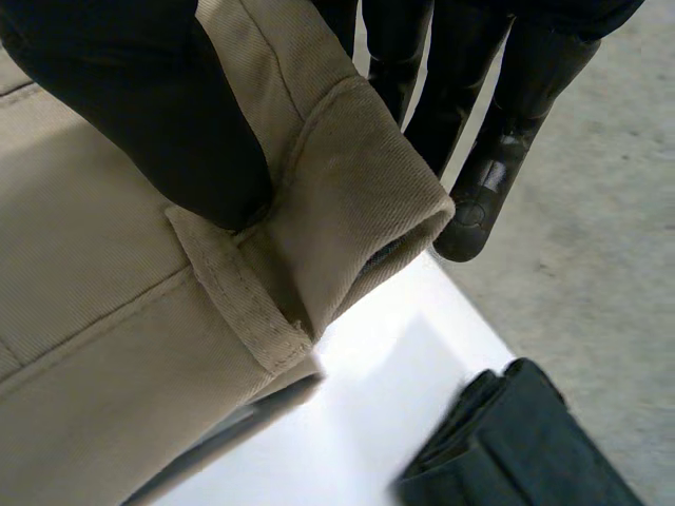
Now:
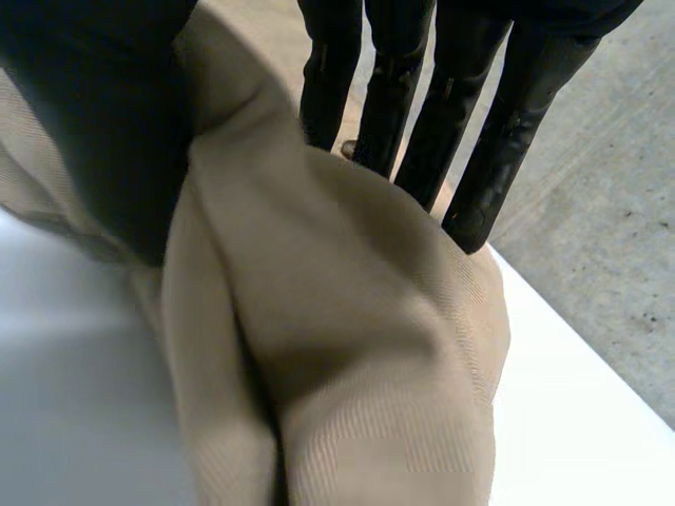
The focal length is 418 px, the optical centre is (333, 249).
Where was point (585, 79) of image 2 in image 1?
out of view
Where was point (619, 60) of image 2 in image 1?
out of view
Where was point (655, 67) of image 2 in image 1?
out of view
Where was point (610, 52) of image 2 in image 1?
out of view
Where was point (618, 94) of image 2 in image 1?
out of view
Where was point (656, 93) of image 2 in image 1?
out of view
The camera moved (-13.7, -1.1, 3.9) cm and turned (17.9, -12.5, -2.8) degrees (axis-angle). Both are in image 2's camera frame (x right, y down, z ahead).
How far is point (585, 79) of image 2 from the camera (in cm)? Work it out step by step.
Same point in image 1: out of view, so can't triangulate
Depth ≈ 56.7 cm
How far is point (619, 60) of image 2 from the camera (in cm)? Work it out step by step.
Same point in image 1: out of view, so can't triangulate
Depth ≈ 54.6 cm
